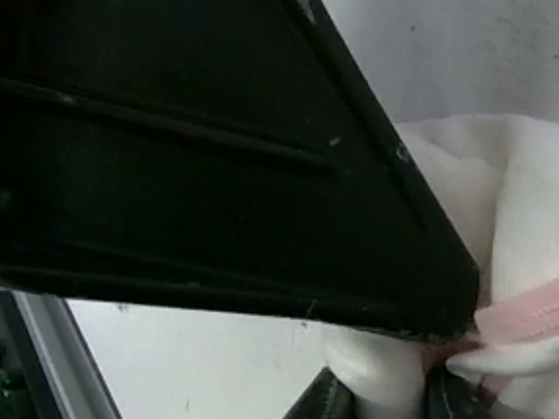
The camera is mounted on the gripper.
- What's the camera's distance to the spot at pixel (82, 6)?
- The spot at pixel (82, 6) sits about 10.3 centimetres away.
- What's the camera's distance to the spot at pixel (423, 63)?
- The spot at pixel (423, 63) sits about 16.8 centimetres away.
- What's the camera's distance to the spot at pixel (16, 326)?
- The spot at pixel (16, 326) sits about 43.0 centimetres away.
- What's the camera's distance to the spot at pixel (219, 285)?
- The spot at pixel (219, 285) sits about 10.9 centimetres away.
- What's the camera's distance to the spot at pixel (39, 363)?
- The spot at pixel (39, 363) sits about 39.0 centimetres away.
